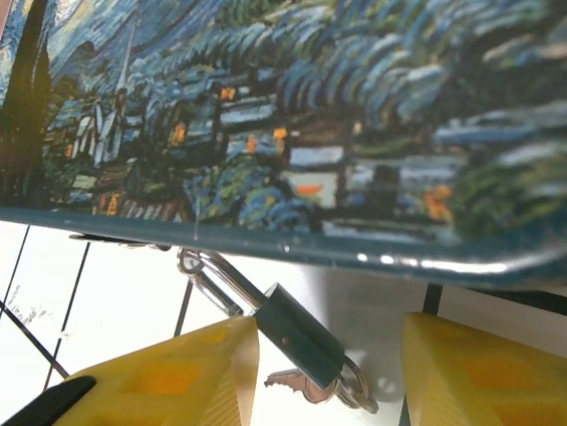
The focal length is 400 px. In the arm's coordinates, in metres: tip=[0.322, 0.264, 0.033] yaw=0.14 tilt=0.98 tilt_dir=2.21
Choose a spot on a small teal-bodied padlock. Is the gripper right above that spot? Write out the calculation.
Small teal-bodied padlock: pixel (298, 339)
Where the gripper would land: (333, 335)
Offset right in the image ≈ -0.006 m
Offset up in the image ≈ -0.001 m
Image right, in the arm's axes = (cos(yaw), sin(yaw)) = (cos(0.14), sin(0.14)) = (0.990, 0.140)
Image up, in the arm's axes = (-sin(yaw), cos(yaw)) = (-0.140, 0.990)
Move = offset right × image right + offset up × image up = -0.006 × (0.990, 0.140) + (-0.001) × (-0.140, 0.990) = (-0.006, -0.002) m
Target = tip + move = (0.322, 0.264) + (-0.006, -0.002) = (0.316, 0.262) m
Length of the move = √((-0.006)² + (-0.002)²) = 0.006 m
Lined up (within 0.02 m)? 0.006 < 0.02, so yes
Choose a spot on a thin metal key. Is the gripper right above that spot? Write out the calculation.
Thin metal key: pixel (292, 382)
Where the gripper would land: (333, 335)
Offset right in the image ≈ -0.029 m
Offset up in the image ≈ -0.013 m
Image right, in the arm's axes = (cos(yaw), sin(yaw)) = (cos(0.14), sin(0.14)) = (0.990, 0.140)
Image up, in the arm's axes = (-sin(yaw), cos(yaw)) = (-0.140, 0.990)
Move = offset right × image right + offset up × image up = -0.029 × (0.990, 0.140) + (-0.013) × (-0.140, 0.990) = (-0.027, -0.017) m
Target = tip + move = (0.322, 0.264) + (-0.027, -0.017) = (0.295, 0.247) m
Length of the move = √((-0.027)² + (-0.017)²) = 0.032 m
Lined up (within 0.02 m)? 0.032 ≥ 0.02, so no
